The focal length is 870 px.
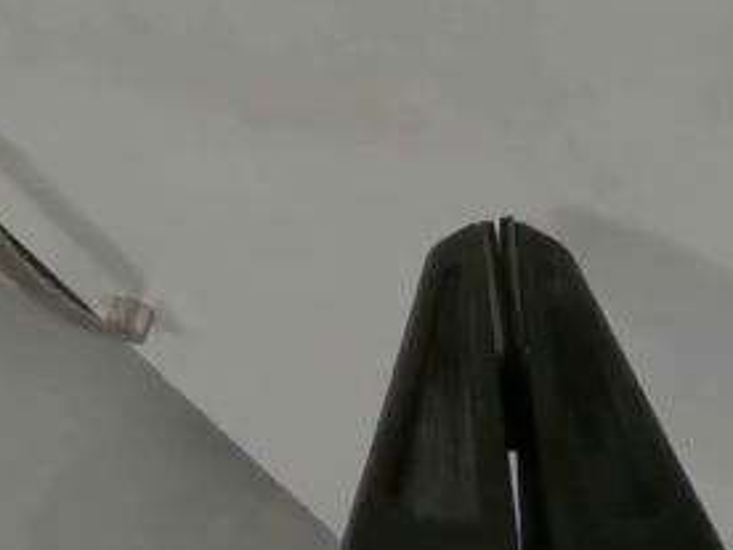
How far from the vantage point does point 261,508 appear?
3.159 feet

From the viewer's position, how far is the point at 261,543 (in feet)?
3.106

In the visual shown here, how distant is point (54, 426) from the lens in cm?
105.6

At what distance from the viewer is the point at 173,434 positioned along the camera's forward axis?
40.14 inches

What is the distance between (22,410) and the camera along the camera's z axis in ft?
3.525
